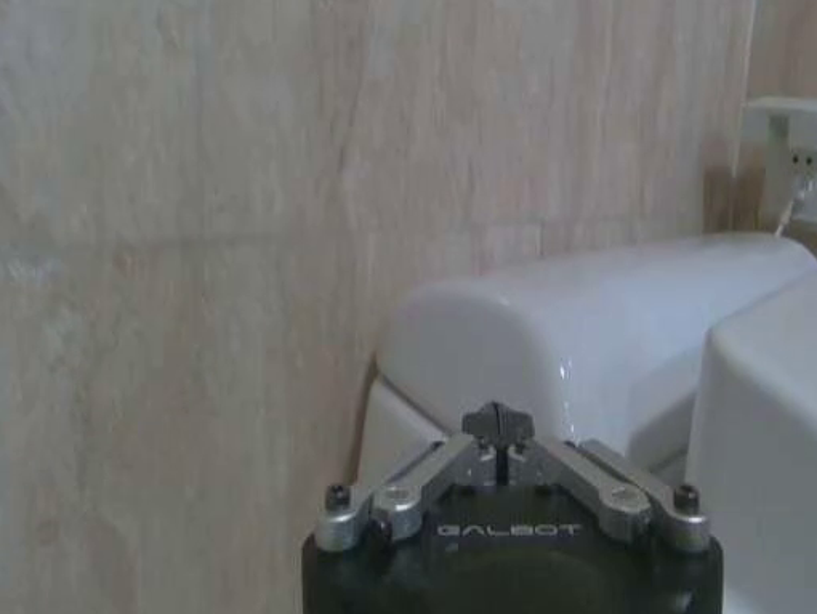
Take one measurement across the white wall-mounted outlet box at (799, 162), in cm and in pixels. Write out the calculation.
True span ~ 15.3 cm
Opposite edges: (799, 100), (799, 223)
Span in pixels = 223 - 100 = 123 px
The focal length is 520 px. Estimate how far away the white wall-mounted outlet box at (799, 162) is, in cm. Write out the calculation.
Distance = focal length * true span / span in pixels = 520 * 15.3 / 123 = 64.7 cm
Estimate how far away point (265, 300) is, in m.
0.294
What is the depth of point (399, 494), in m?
0.129
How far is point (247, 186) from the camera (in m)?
0.279
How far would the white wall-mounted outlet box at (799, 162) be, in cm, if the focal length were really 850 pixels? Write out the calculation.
Distance = focal length * true span / span in pixels = 850 * 15.3 / 123 = 105.7 cm
